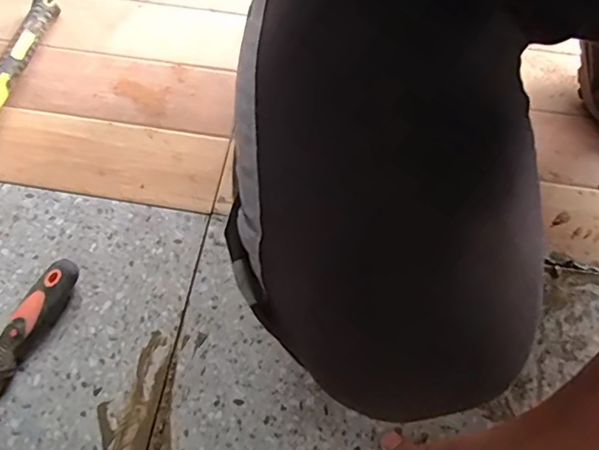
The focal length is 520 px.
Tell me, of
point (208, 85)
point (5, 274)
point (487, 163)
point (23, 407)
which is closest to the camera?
point (487, 163)

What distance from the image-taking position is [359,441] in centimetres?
45.9

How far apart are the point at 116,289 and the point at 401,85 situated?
13.67 inches

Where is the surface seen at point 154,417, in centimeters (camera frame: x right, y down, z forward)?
(-12.7, 16.7, 46.2)

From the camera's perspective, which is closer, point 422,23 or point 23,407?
point 422,23

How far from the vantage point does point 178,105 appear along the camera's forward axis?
24.21 inches

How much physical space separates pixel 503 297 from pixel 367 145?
0.115 meters

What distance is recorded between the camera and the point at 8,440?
17.68 inches

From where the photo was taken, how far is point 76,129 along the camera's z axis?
591 mm

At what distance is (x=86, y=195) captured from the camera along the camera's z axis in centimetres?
55.3

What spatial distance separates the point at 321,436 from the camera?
0.461m

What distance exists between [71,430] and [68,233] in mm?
190

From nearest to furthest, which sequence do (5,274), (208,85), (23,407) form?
(23,407)
(5,274)
(208,85)

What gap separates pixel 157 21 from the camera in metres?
0.666

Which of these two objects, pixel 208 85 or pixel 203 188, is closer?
pixel 203 188

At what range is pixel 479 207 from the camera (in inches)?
10.85

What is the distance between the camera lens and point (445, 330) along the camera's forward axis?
0.836ft

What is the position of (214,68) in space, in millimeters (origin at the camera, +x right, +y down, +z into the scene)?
(-107, -196, 637)

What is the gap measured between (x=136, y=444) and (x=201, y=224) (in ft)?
0.694

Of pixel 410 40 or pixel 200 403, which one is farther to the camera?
pixel 200 403

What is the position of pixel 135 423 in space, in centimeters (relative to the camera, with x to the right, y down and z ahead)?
(-14.3, 17.1, 46.0)

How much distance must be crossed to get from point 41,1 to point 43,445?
52.5 centimetres
